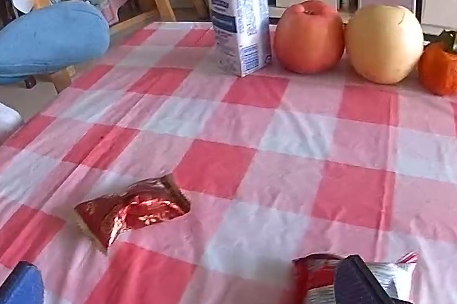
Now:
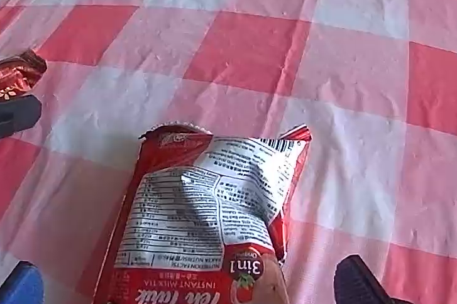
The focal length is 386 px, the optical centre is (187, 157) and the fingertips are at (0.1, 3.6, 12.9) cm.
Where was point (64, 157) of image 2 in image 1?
[222, 275]
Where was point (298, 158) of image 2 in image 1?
[412, 275]
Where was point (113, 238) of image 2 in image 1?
out of view
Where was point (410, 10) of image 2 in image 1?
out of view
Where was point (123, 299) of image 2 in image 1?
out of view
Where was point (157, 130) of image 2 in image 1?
[309, 257]
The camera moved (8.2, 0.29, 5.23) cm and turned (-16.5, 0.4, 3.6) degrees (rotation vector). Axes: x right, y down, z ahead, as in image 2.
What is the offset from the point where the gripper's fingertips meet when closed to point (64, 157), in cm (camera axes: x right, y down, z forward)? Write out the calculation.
Match in image 1: (222, 275)
Lens distortion: small
With the camera's turn undone = (222, 275) rotated by (16.5, -0.4, -3.6) degrees = (221, 158)
Disparity in x = 221 - 64 = 157 px
Pixels from centre = 221 - 187 = 34 px
Depth = (focal length · move right - pixels from centre · move ahead) / disparity = (386 · 8.2 - 34 · 5.23) / 157 = (3165.2 - 177.82) / 157 = 2987.38 / 157 = 19.0 cm
Right of the camera ≈ -6.3 cm
Down from the camera ≈ 0.0 cm
Offset = (right, down, depth) - fingertips = (-6.3, 0.0, 19.0) - (0.1, 3.6, 12.9) = (-6.4, -3.6, 6.1) cm
Between the fingers? no
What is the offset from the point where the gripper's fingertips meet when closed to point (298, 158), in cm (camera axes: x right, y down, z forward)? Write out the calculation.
Match in image 1: (412, 275)
Lens distortion: too large to triangulate
Estimated depth ≈ 13.3 cm
Right of the camera = (x - centre x) · depth / focal length = (298 - 187) · 13.3 / 386 = 3.8 cm
Down from the camera = (y - centre y) · depth / focal length = (158 - 157) · 13.3 / 386 = 0.0 cm
Offset = (right, down, depth) - fingertips = (3.8, 0.0, 13.3) - (0.1, 3.6, 12.9) = (3.7, -3.6, 0.4) cm
Between the fingers? no
